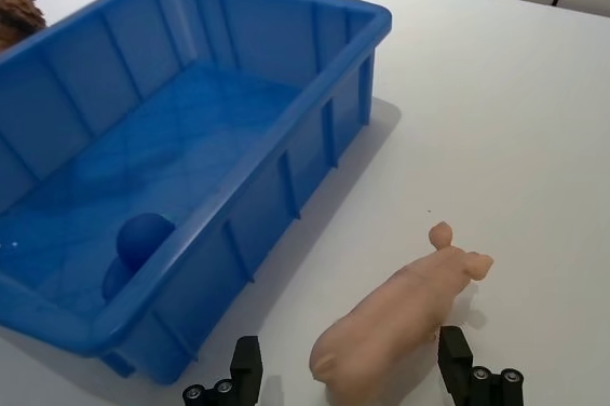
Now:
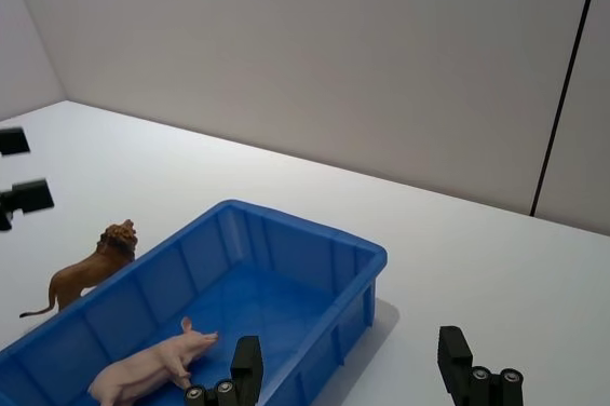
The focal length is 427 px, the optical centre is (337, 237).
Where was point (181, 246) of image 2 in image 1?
[108, 22]
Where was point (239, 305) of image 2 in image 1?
[197, 109]
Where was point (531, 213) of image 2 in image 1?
[554, 2]
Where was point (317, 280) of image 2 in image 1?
[296, 74]
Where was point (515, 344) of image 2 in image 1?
[542, 140]
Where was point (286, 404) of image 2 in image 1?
[270, 200]
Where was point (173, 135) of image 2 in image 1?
out of view
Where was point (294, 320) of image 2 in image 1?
[269, 123]
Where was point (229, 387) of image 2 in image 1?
on the gripper
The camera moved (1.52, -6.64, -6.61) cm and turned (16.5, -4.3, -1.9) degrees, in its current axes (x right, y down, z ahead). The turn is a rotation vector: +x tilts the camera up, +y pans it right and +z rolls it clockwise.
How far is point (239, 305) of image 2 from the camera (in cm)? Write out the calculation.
Same point in image 1: (197, 109)
Lens distortion: small
Corrected for the turn = (197, 109) rotated by (-16.5, 4.3, 1.9) degrees = (239, 233)
Disparity in y = 233 - 305 = -72 px
Pixels from centre = 233 - 237 = -4 px
Depth = (focal length * move down - pixels from centre * move ahead) / disparity = (427 * (-6.64) - (-4) * (-6.61)) / (-72) = (-2835.28 - 26.44) / (-72) = -2861.72 / (-72) = 39.7 cm
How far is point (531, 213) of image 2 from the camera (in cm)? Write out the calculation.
Same point in image 1: (554, 2)
Lens distortion: small
Corrected for the turn = (554, 2) rotated by (-16.5, 4.3, 1.9) degrees = (576, 145)
Disparity in y = 145 - 213 = -68 px
Pixels from centre = 145 - 237 = -92 px
Depth = (focal length * move down - pixels from centre * move ahead) / disparity = (427 * (-6.64) - (-92) * (-6.61)) / (-68) = (-2835.28 - 608.12) / (-68) = -3443.4 / (-68) = 50.6 cm
